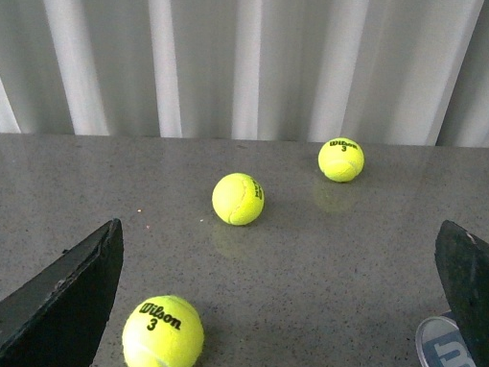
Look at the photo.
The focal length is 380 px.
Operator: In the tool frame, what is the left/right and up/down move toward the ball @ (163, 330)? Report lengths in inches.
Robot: 2.8 in to the left and 8.2 in down
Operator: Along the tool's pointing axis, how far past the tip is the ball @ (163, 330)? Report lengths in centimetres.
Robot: around 12.1 cm
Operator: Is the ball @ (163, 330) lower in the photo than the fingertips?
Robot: yes
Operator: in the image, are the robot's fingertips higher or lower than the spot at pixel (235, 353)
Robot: higher
